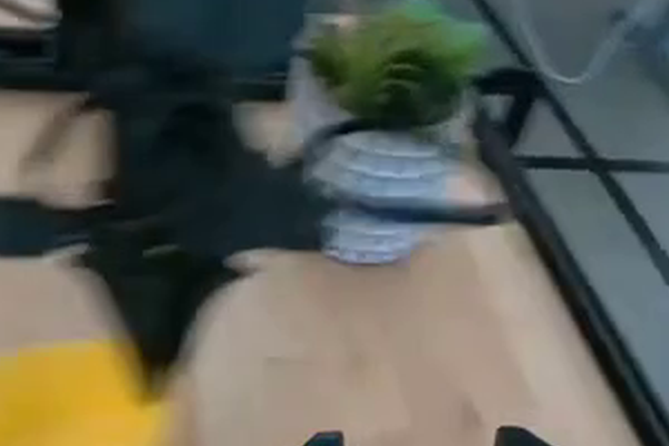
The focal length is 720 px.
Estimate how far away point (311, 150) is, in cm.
49.7
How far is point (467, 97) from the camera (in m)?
0.499
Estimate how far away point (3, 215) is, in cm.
28.2
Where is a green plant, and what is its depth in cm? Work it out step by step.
Pixel: (395, 61)
Opposite edges: (330, 26), (461, 92)
Apparent size = √((461 − 330)² + (92 − 26)²) = 147 px
Real size ≈ 10.0 cm
Depth = focal length × real size ÷ apparent size = 720 × 10.0 ÷ 147 = 49.0 cm
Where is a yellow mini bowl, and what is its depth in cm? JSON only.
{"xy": [34, 444], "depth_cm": 37.0}
